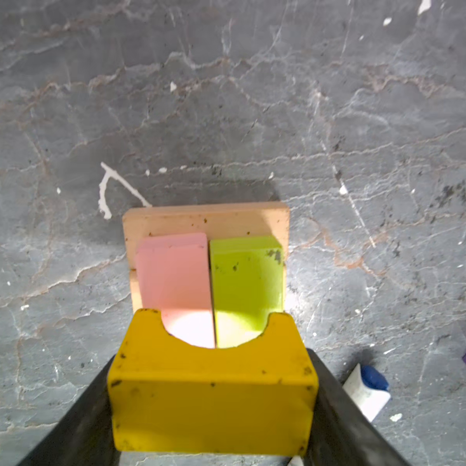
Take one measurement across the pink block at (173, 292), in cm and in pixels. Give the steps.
True size: about 2.9 cm
Opposite edges: (141, 295), (210, 289)
Size in the image = sqrt((210 - 141)^2 + (295 - 289)^2) = 69 px
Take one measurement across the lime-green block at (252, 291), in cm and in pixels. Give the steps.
True size: about 3.0 cm
Opposite edges: (212, 294), (283, 289)
Size in the image = sqrt((283 - 212)^2 + (294 - 289)^2) = 71 px
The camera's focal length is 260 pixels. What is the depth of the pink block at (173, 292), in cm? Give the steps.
Depth = focal length * true size / size in the image = 260 * 2.9 / 69 = 10.9 cm
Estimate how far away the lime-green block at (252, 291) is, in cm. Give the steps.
Depth = focal length * true size / size in the image = 260 * 3.0 / 71 = 11.0 cm
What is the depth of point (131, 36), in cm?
11.0
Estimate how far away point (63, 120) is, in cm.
11.7
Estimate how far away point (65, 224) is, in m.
0.130
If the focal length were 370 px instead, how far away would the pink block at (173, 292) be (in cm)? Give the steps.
Depth = focal length * true size / size in the image = 370 * 2.9 / 69 = 15.6 cm
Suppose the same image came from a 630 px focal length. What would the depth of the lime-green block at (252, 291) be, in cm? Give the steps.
Depth = focal length * true size / size in the image = 630 * 3.0 / 71 = 26.6 cm
